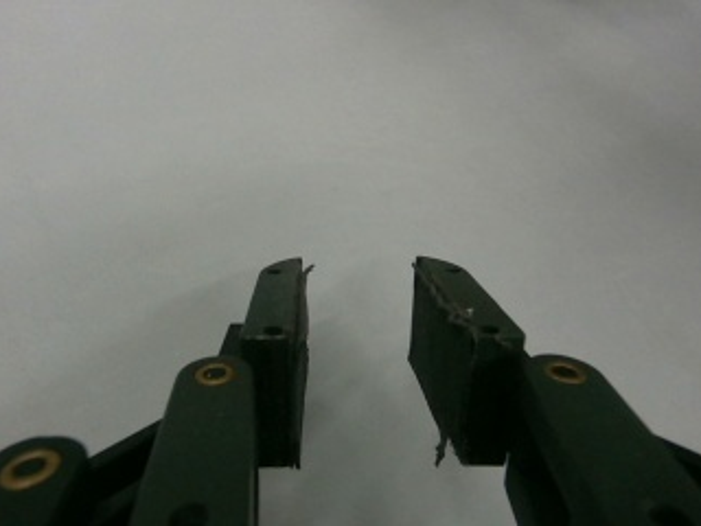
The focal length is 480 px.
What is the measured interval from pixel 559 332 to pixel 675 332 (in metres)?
0.046

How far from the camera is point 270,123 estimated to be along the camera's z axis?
6.21 inches

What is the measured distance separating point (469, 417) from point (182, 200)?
9.6 cm

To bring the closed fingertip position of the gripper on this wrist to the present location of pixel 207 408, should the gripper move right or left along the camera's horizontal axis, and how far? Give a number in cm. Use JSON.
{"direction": "left", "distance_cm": 2.1}

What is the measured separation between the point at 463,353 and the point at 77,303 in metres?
0.087

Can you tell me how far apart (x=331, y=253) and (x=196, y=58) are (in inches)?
3.61

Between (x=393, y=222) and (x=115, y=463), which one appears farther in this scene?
(x=393, y=222)

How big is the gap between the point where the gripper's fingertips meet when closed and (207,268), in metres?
0.041

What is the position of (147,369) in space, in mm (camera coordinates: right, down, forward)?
(-46, 24, 104)

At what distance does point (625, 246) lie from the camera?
0.177 m

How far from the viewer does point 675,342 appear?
157 millimetres

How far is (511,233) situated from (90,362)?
0.132m

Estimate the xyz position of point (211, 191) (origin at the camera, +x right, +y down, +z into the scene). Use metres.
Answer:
(-0.040, -0.021, 0.135)

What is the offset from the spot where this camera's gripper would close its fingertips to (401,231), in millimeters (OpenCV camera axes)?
(13, -17, 36)

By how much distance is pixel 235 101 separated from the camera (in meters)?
0.160

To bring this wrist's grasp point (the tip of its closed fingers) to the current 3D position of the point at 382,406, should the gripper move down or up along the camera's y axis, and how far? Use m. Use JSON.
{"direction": "down", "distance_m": 0.028}

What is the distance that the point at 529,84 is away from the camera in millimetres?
223

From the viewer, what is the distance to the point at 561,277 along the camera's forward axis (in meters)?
0.159

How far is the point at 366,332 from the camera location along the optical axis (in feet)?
0.418

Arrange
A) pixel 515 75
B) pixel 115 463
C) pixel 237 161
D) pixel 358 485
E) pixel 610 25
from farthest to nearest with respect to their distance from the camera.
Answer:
1. pixel 610 25
2. pixel 515 75
3. pixel 237 161
4. pixel 358 485
5. pixel 115 463

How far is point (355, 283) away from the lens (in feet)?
0.441

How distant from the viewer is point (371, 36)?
20.8 centimetres

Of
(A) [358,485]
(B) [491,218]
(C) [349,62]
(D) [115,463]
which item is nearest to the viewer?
(D) [115,463]

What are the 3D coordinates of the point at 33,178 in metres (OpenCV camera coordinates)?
(-0.084, -0.022, 0.121)

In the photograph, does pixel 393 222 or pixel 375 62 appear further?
pixel 375 62

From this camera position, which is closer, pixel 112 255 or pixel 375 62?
pixel 112 255
